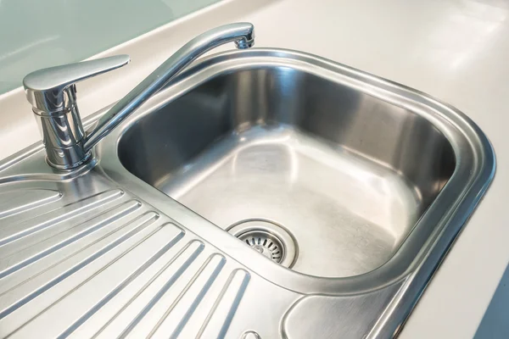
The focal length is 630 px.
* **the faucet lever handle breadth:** 44 mm.
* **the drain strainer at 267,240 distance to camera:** 954 mm.
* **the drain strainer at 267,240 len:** 101 mm.
